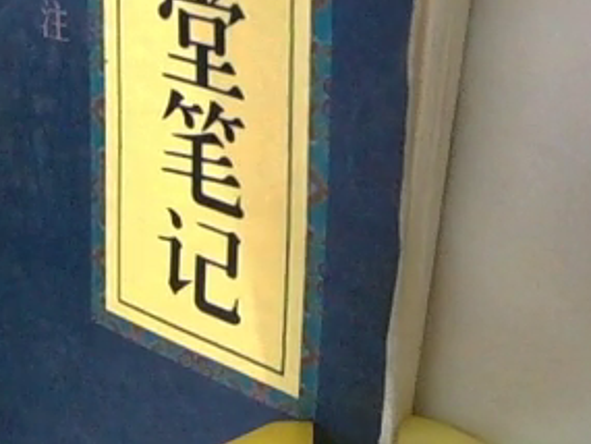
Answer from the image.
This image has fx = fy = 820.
nearer item, the spot at (241, 9) vs the spot at (27, 424): the spot at (241, 9)
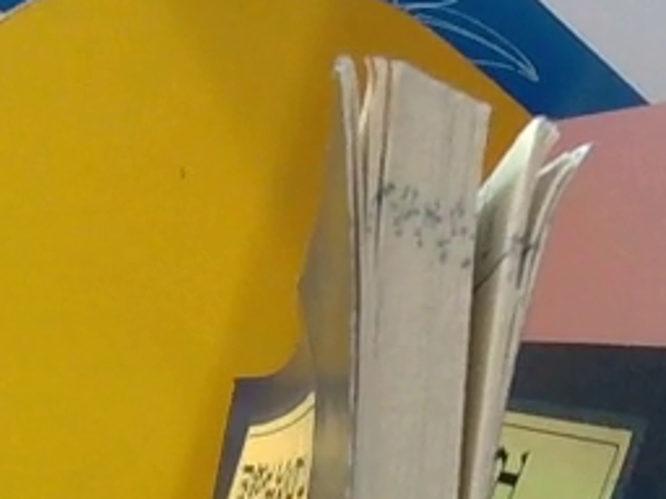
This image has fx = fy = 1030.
nearer item, the spot at (555, 419) vs the spot at (102, 346): the spot at (555, 419)
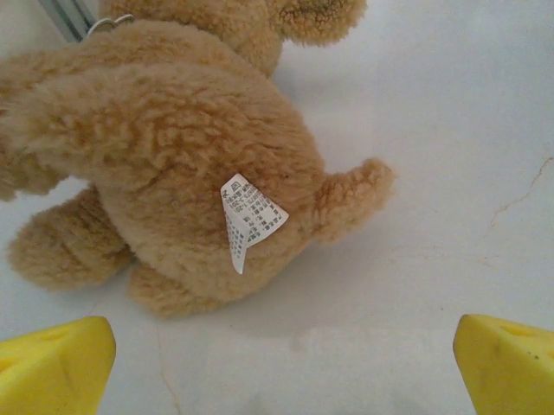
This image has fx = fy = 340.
nearer item, the spot at (305, 229) vs the spot at (517, 264): the spot at (305, 229)
